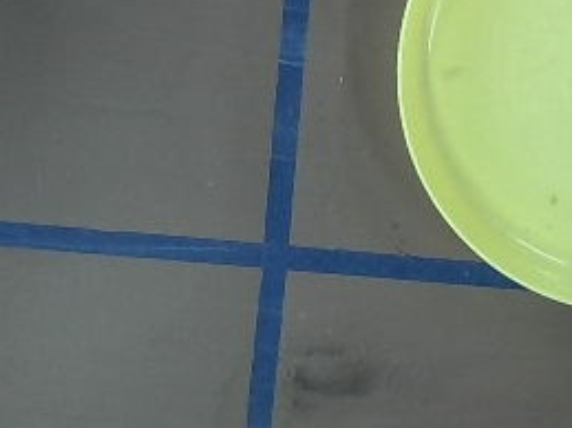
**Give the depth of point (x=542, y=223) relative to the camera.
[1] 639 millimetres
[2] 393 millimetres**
[2] 393 millimetres

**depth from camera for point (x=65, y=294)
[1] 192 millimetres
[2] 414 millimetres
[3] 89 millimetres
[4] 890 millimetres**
[2] 414 millimetres

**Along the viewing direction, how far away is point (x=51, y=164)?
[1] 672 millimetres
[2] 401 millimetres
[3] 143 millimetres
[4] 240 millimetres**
[2] 401 millimetres

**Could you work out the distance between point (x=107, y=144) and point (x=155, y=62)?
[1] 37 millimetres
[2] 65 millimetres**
[1] 37 millimetres

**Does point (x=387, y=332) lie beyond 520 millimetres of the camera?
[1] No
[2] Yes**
[1] No

